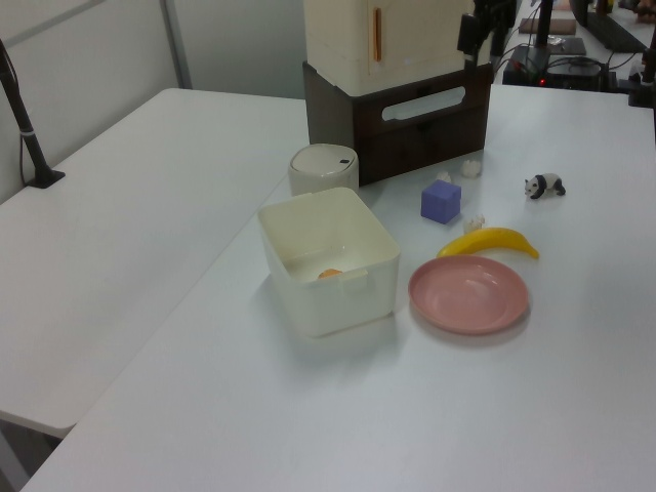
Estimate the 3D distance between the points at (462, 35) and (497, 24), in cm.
8.6
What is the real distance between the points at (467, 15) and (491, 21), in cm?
4.9
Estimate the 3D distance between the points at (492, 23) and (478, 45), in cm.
4.2
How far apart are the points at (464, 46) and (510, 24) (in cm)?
13.3
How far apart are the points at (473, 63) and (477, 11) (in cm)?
8.3
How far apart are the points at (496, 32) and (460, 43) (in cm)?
11.7
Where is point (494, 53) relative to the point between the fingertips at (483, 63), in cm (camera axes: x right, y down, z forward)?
2.6, -2.4, 2.4
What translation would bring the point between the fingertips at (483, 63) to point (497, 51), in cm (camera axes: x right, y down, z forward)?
3.0, -2.5, 1.8
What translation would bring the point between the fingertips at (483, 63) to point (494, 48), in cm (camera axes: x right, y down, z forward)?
2.5, -3.1, 1.9
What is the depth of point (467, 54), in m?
1.054
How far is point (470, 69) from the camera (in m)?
1.067
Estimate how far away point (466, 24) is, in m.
1.012
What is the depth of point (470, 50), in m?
1.029
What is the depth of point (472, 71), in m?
1.073
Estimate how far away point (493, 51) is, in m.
1.130
